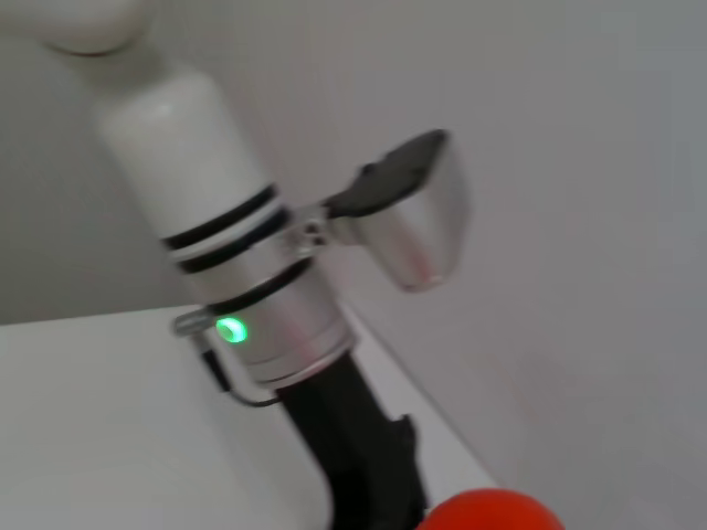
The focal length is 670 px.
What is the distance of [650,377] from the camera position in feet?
1.553

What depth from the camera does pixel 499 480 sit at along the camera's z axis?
24.57 inches

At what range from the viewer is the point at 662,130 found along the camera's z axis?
412mm

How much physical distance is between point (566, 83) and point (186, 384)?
0.435 m

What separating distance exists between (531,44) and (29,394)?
516mm

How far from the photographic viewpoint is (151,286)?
1068mm

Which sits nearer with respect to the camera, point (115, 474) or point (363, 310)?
point (115, 474)

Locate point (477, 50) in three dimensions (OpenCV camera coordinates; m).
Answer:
(0.090, -0.166, 0.516)

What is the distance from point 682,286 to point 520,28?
211 millimetres

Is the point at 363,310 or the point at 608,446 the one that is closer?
the point at 608,446

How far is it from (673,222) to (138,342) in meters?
0.516

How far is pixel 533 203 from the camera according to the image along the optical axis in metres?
0.533

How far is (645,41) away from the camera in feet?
1.340

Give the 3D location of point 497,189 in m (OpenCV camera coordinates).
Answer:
(0.114, -0.064, 0.558)

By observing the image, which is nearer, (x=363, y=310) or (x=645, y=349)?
(x=645, y=349)

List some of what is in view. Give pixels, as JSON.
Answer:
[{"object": "orange", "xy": [492, 515]}]

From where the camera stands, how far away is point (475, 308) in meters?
0.615

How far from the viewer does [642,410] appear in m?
0.483
